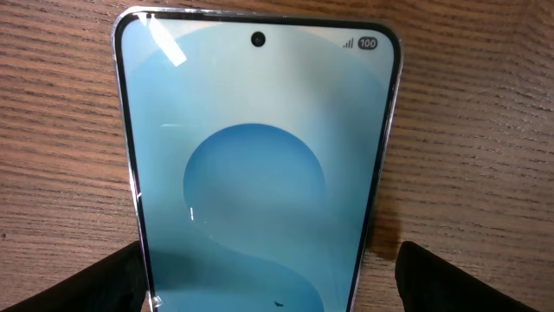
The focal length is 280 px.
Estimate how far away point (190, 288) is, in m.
0.100
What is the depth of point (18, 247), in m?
0.095
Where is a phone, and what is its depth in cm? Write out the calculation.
Location: (258, 91)
Edge pixels: (129, 159), (383, 159)
Size in the image = 383 − 129 = 254 px
Actual size ≈ 7.6 cm
Depth = focal length × actual size / size in the image = 280 × 7.6 / 254 = 8.4 cm
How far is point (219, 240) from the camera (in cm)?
9.3
